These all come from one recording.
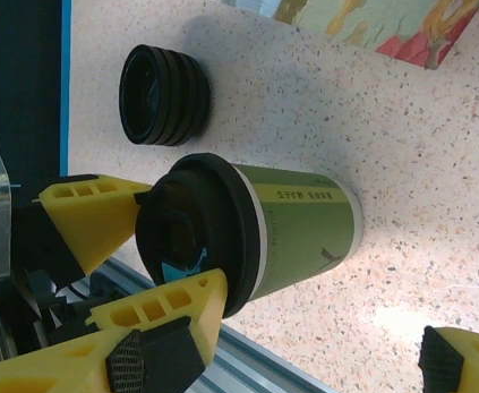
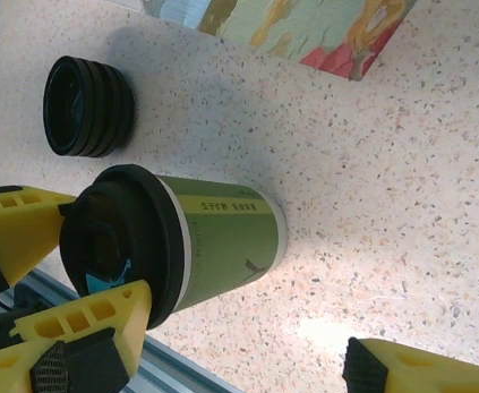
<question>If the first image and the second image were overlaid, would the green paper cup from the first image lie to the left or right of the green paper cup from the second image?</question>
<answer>Right</answer>
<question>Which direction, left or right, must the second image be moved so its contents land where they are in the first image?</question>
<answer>Right</answer>
